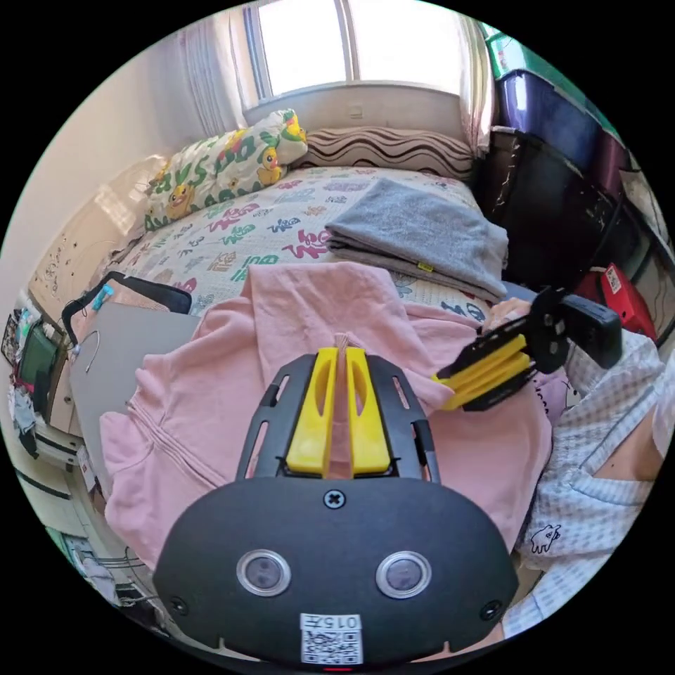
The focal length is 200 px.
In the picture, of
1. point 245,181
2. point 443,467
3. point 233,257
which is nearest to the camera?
point 443,467

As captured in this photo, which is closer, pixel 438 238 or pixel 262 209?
pixel 438 238

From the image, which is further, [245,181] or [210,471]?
[245,181]

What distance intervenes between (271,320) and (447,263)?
42.0cm

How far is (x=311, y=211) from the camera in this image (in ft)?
2.092

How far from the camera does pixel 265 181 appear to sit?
88.6 centimetres

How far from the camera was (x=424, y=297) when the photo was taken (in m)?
0.419

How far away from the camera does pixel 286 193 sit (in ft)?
2.621

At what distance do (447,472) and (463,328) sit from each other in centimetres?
26.0

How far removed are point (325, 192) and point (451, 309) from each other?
0.766 meters

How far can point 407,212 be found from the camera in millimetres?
475

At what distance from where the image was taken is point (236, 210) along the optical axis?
77.5 cm

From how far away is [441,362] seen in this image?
0.306 m

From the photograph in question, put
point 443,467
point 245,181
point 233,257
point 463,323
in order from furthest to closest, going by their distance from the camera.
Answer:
point 245,181
point 233,257
point 463,323
point 443,467

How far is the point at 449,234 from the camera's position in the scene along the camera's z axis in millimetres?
443

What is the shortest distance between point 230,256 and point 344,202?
1.553 feet

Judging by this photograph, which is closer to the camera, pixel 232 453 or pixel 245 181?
pixel 232 453

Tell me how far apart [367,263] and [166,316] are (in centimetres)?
59.6

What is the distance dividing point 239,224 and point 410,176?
93.9cm

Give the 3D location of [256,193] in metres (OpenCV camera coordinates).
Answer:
(-0.472, -0.856, 0.878)

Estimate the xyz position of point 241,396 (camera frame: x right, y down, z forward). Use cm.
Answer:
(-16.5, 8.8, 30.5)

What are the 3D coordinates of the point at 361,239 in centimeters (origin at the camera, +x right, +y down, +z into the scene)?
(5.4, -25.7, 44.7)

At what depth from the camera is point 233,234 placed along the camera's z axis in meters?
0.631
